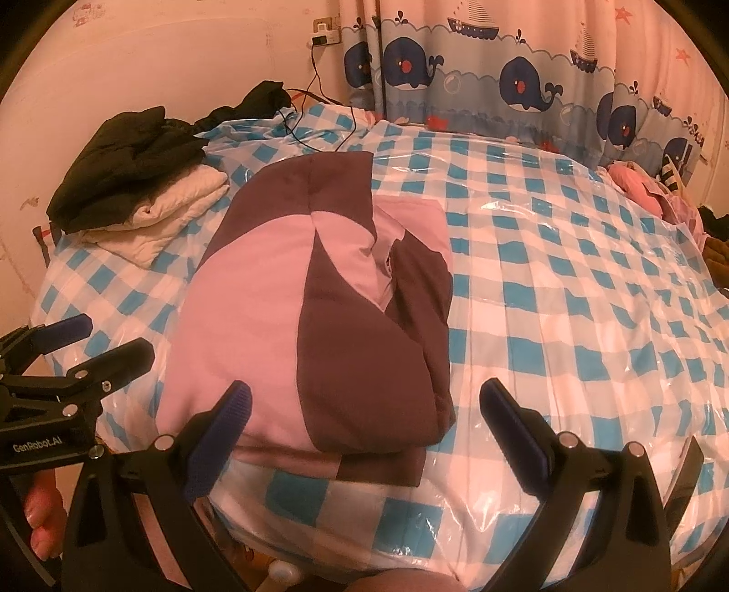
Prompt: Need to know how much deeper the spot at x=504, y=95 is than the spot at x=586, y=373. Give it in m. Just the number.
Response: 0.464

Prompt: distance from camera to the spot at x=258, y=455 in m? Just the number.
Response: 0.229

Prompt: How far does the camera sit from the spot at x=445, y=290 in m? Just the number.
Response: 0.251

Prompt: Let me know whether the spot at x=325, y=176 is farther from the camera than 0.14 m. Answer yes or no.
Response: Yes

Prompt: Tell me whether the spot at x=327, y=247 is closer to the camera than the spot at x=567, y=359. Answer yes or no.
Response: Yes

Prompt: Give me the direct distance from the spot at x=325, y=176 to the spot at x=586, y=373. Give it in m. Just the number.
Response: 0.410

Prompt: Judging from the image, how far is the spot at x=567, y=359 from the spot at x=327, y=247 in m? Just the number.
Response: 0.333

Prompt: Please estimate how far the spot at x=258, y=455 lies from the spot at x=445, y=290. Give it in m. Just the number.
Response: 0.241

